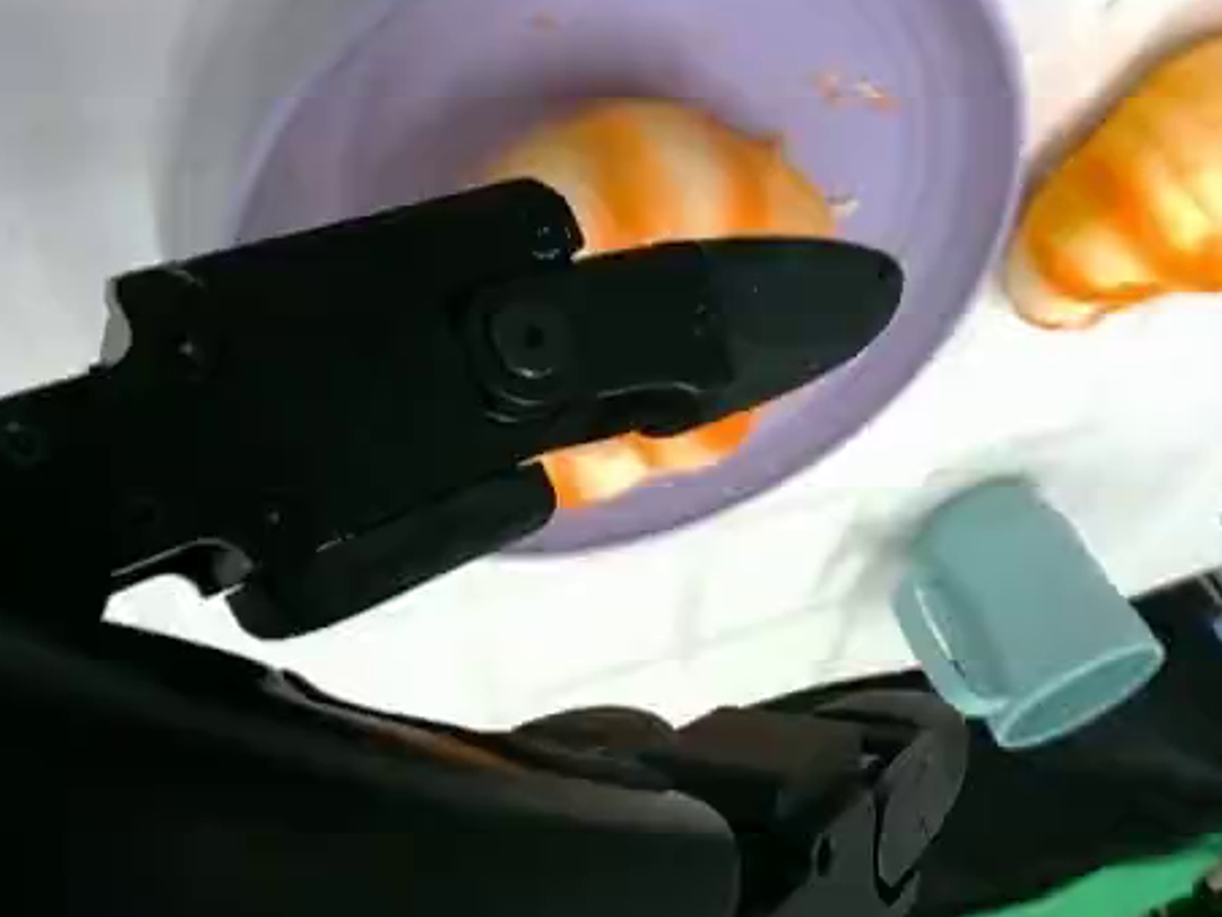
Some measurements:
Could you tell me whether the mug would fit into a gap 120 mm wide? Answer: yes
